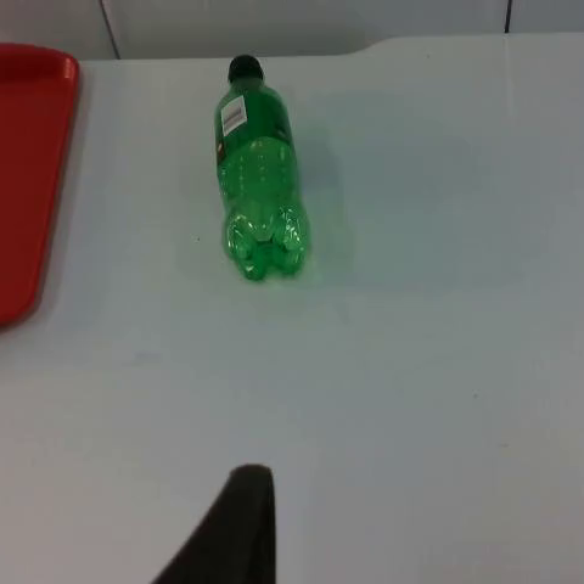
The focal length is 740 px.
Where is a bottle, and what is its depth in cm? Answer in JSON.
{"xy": [267, 225], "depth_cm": 50.8}
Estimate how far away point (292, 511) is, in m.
0.419
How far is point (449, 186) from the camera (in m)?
0.587
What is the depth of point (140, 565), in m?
0.407
